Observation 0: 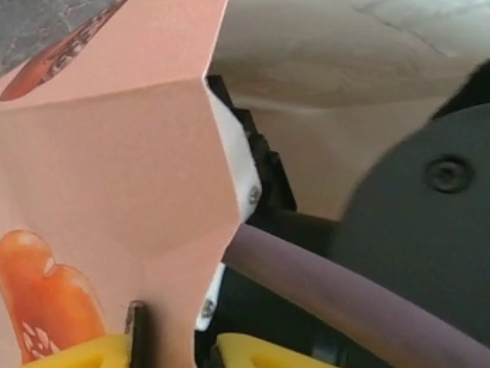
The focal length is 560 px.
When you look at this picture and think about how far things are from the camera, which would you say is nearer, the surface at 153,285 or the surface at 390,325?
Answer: the surface at 390,325
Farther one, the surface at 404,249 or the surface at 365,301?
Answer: the surface at 404,249
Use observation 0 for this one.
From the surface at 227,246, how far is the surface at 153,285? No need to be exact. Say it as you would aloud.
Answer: twenty millimetres
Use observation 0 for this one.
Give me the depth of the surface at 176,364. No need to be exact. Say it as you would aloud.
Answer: eighty-nine millimetres
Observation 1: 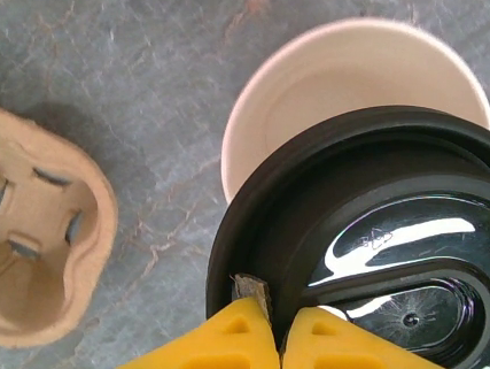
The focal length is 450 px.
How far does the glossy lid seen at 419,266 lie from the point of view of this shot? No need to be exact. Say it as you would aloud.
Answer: ninety-two millimetres
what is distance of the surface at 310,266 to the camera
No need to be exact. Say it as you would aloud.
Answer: eighty-seven millimetres
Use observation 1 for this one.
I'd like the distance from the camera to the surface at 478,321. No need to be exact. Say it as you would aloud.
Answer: ninety-seven millimetres
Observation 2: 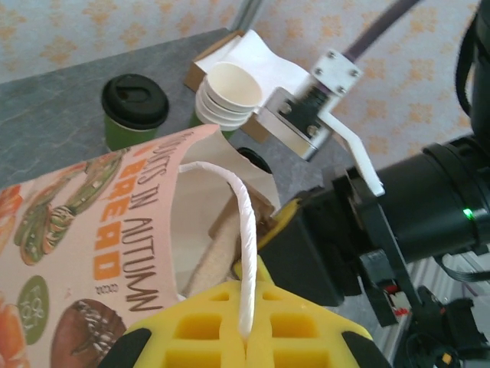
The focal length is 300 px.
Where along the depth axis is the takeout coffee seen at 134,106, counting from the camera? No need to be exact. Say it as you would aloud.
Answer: three hundred eighty-five millimetres
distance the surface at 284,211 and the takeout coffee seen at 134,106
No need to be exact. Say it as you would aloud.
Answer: two hundred seventy-seven millimetres
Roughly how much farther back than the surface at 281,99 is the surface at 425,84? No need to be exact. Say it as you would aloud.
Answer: four hundred seventy-seven millimetres
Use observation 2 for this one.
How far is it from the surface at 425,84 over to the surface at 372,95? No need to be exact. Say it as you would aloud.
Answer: one hundred eleven millimetres
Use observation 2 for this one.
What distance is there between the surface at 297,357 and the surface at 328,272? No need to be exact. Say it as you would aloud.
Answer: one hundred fifteen millimetres
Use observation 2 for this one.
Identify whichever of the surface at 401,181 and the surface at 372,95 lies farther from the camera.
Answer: the surface at 372,95
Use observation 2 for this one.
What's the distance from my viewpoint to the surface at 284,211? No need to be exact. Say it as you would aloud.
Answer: one hundred ninety-seven millimetres
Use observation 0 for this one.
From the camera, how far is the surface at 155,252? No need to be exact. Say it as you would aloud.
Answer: ninety-six millimetres
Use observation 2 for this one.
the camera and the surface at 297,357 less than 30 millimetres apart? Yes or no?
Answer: no
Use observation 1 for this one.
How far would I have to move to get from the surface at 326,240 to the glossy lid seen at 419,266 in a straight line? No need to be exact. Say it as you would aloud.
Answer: twenty-two millimetres
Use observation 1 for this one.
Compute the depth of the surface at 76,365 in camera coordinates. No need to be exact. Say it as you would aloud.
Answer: two hundred eighty-one millimetres
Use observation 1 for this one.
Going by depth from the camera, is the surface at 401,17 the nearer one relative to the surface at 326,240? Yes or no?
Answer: no
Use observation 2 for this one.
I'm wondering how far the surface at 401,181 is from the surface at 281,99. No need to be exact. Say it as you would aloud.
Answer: seventy-seven millimetres
